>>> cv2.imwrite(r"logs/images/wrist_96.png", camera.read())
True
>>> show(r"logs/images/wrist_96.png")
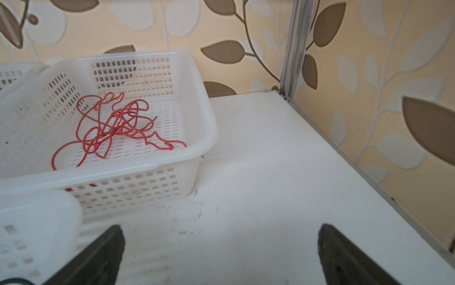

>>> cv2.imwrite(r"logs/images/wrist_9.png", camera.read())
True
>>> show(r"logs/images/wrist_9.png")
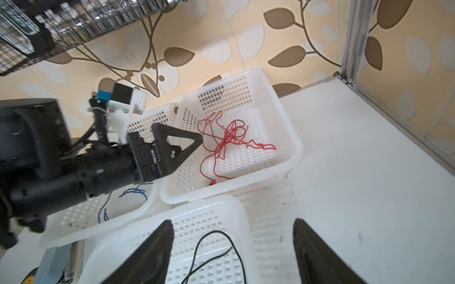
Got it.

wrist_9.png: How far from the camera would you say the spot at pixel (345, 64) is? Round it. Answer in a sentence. The spot at pixel (345, 64) sits 19 in from the camera.
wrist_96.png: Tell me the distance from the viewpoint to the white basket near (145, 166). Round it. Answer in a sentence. Looking through the camera, the white basket near (145, 166) is about 6 in away.
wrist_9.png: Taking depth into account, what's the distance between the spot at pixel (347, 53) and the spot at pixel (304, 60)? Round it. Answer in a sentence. Taking depth into account, the spot at pixel (347, 53) and the spot at pixel (304, 60) are 5 in apart.
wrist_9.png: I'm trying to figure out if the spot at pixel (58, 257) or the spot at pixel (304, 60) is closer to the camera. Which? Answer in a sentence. Of the spot at pixel (58, 257) and the spot at pixel (304, 60), the camera is closer to the spot at pixel (58, 257).
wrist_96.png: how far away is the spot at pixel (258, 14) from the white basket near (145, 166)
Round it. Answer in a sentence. The 3D distance between the white basket near (145, 166) and the spot at pixel (258, 14) comes to 17 in.
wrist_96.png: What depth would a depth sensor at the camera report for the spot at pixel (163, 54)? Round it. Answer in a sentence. From where the picture was taken, the spot at pixel (163, 54) is about 16 in away.
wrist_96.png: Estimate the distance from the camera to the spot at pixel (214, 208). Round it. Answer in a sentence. The camera sees the spot at pixel (214, 208) at a depth of 10 in.
